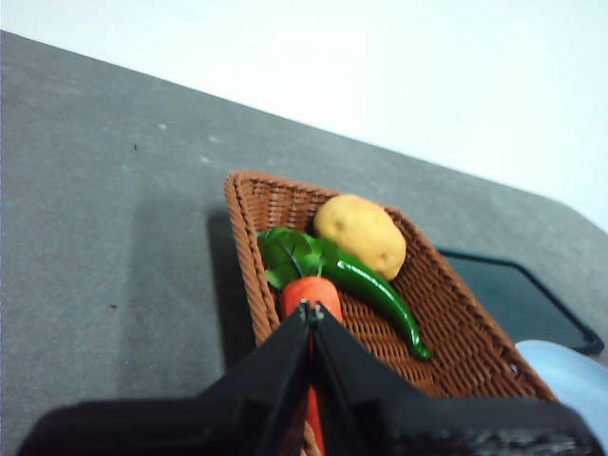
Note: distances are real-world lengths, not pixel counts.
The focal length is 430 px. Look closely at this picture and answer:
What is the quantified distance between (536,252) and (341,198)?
0.466 meters

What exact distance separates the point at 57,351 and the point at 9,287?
0.187ft

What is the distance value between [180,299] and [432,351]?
19.8cm

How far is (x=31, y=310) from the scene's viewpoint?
253 mm

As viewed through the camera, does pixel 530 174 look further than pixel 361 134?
Yes

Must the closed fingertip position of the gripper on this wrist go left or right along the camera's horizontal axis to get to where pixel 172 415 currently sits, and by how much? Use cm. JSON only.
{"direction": "left", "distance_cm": 1.7}

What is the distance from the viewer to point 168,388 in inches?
9.64

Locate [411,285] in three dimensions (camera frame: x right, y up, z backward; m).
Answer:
(0.091, -0.052, -0.390)

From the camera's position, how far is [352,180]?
0.655 meters

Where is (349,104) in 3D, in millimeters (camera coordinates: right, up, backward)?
(72, 236, -822)

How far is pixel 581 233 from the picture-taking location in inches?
36.79

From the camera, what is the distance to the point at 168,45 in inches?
26.72

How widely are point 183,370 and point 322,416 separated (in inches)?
6.91

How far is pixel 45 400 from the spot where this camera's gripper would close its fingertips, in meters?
0.164

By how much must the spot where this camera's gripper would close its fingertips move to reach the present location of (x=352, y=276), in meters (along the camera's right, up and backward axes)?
(0.035, -0.013, -0.226)

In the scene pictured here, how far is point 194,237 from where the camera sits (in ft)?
1.227

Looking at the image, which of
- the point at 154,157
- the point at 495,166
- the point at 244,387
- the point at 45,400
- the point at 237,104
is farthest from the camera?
the point at 495,166

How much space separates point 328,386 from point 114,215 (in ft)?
1.029

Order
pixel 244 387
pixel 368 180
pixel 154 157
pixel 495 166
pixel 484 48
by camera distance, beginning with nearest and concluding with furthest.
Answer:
pixel 244 387
pixel 154 157
pixel 368 180
pixel 484 48
pixel 495 166

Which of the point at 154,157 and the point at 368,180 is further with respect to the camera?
the point at 368,180

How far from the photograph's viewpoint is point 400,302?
0.353 metres

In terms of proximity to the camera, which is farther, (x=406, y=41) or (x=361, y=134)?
(x=361, y=134)

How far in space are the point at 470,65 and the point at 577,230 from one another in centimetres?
43.3

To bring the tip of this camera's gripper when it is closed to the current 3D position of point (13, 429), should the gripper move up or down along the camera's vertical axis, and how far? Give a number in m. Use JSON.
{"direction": "down", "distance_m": 0.065}

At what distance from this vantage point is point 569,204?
44.43 inches

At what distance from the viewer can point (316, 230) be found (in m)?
0.384

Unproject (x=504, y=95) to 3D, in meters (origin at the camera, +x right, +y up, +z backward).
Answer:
(0.400, 0.275, -0.896)
